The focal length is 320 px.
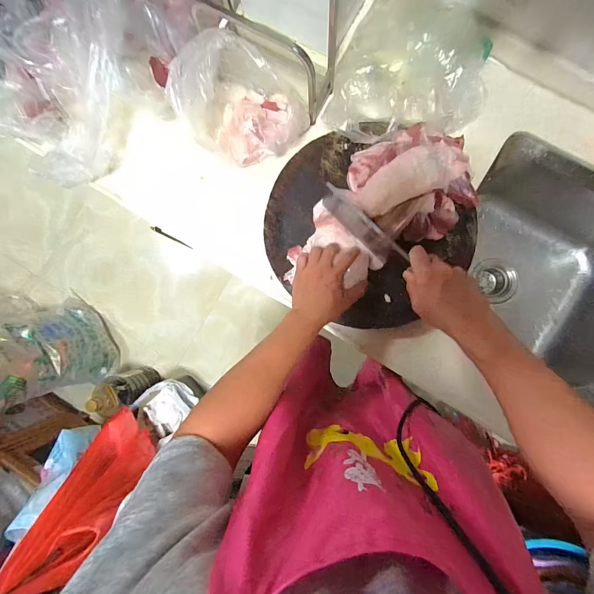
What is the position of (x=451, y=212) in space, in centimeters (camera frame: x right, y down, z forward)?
(25.0, -13.8, 52.3)

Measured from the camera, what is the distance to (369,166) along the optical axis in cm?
52.3

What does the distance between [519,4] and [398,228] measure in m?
0.403

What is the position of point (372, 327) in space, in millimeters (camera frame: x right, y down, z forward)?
(140, 56, 592)

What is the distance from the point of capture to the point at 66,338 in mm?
1256

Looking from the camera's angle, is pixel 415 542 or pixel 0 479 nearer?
pixel 415 542

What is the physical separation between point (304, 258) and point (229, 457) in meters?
0.311

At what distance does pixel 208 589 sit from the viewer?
19.9 centimetres

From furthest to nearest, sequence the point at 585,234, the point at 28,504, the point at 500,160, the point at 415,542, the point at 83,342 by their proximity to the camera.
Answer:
the point at 83,342
the point at 28,504
the point at 585,234
the point at 500,160
the point at 415,542

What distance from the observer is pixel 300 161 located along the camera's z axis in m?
0.580

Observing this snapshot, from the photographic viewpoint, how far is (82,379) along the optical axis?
1.338 m

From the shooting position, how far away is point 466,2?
1.785 ft

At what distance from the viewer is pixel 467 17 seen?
1.789 feet

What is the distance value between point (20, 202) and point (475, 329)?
2.083 metres

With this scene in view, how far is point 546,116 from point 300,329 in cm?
58.3

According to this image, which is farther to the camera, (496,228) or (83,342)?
(83,342)

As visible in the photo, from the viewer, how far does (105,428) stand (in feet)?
3.542

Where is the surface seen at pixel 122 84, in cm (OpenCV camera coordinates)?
(-29.5, -35.8, 54.4)

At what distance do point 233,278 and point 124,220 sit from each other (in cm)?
59.1

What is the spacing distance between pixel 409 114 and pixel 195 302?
1.194 meters

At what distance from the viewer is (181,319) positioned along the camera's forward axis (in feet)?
4.980

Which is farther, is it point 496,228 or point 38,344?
point 38,344

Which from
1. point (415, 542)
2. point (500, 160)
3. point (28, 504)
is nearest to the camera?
point (415, 542)
